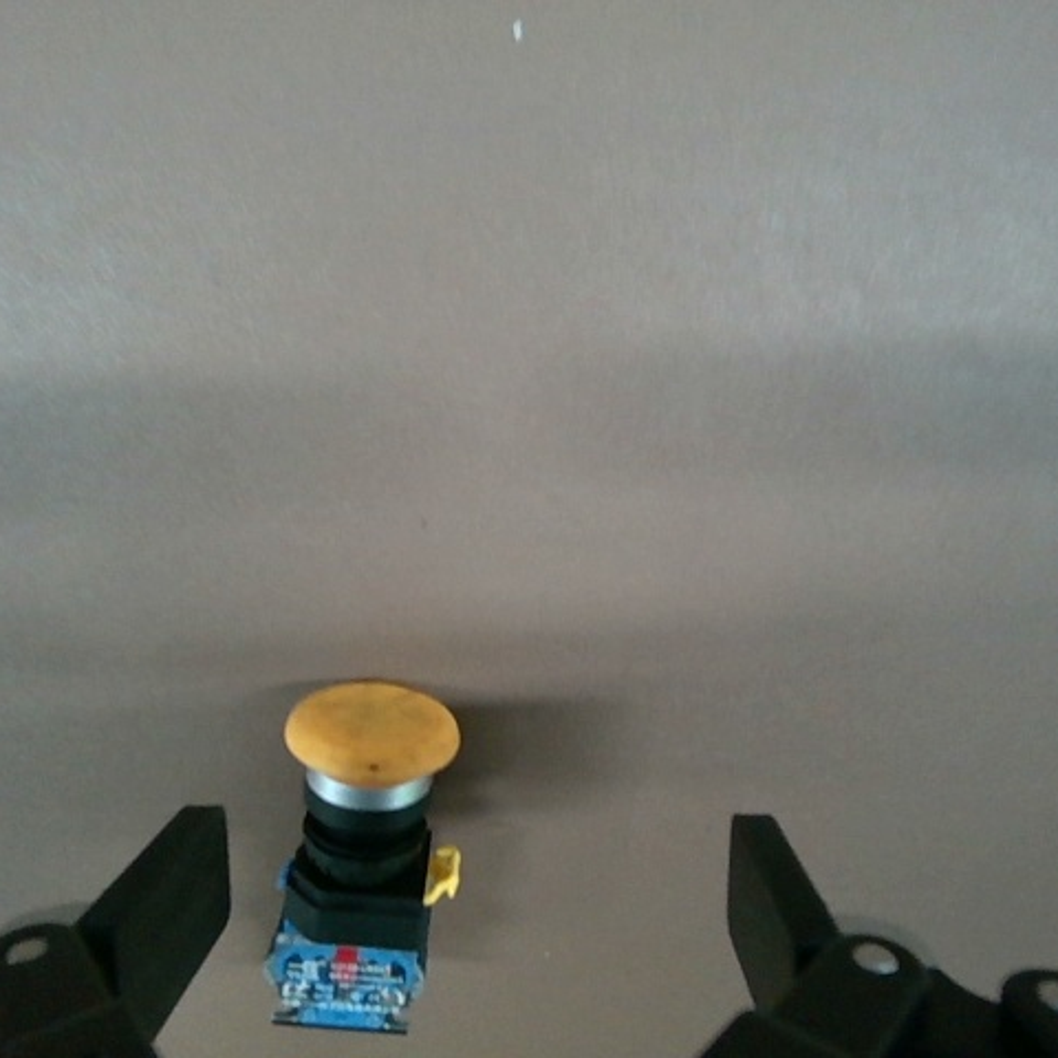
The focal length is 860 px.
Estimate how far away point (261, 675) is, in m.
0.209
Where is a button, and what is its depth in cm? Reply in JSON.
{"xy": [366, 849], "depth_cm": 19.1}
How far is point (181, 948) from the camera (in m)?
0.132
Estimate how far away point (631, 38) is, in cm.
18.1
